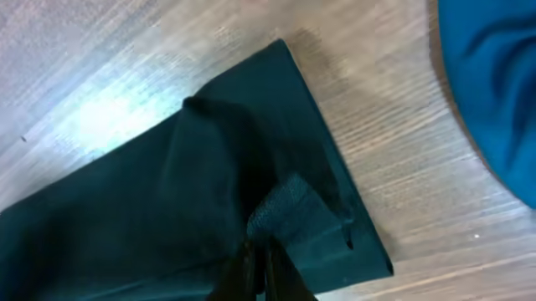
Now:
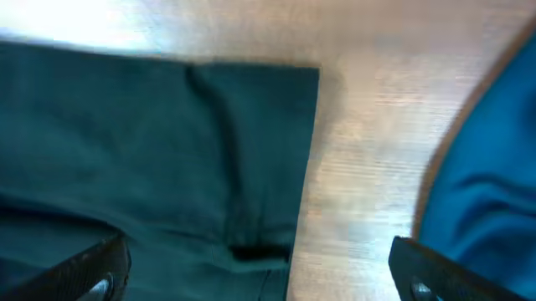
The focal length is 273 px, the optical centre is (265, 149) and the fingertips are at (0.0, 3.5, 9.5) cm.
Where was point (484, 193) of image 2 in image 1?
[498, 43]
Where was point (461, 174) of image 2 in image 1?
[463, 39]
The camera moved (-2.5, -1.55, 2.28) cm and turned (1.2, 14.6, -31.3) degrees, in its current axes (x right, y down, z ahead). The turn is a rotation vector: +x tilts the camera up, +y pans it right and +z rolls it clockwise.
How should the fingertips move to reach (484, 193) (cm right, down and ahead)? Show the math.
Match in image 1: (498, 43)
Lens distortion: small
Without the rotation = (498, 43) rotated by (-1.2, -14.6, 31.3) degrees = (414, 163)
Shift in x = 414 - 484 = -70 px
Pixels from centre = 414 - 265 = 149 px
Depth = (focal length · move right - pixels from centre · move ahead) / shift = (273 · (-2.5) - 149 · 2.28) / (-70) = (-682.5 - 339.72) / (-70) = -1022.22 / (-70) = 14.6 cm
Right of the camera ≈ 11.9 cm
Down from the camera ≈ 2.4 cm
From the fingertips = (right, down, depth) - fingertips = (11.9, 2.4, 14.6) - (0.0, 3.5, 9.5) = (11.9, -1.1, 5.1) cm
Between the fingers? no
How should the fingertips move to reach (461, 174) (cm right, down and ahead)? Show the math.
Match in image 1: (463, 39)
Lens distortion: small
Without the rotation = (463, 39) rotated by (-1.2, -14.6, 31.3) degrees = (395, 145)
Shift in x = 395 - 461 = -66 px
Pixels from centre = 395 - 265 = 130 px
Depth = (focal length · move right - pixels from centre · move ahead) / shift = (273 · (-2.5) - 130 · 2.28) / (-66) = (-682.5 - 296.4) / (-66) = -978.9 / (-66) = 14.8 cm
Right of the camera ≈ 10.8 cm
Down from the camera ≈ 1.4 cm
From the fingertips = (right, down, depth) - fingertips = (10.8, 1.4, 14.8) - (0.0, 3.5, 9.5) = (10.8, -2.1, 5.3) cm
Between the fingers? no
